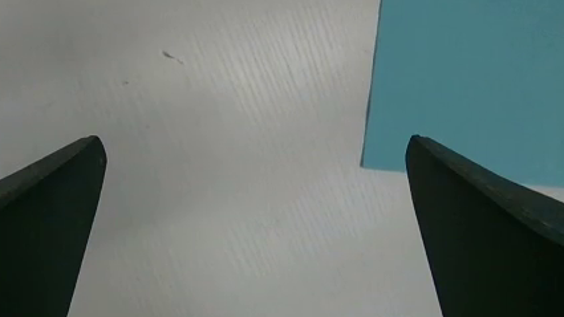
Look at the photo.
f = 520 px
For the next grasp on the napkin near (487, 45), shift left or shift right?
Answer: right
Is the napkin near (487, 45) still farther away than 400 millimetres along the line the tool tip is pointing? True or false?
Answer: false
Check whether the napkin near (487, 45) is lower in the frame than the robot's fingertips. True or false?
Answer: false
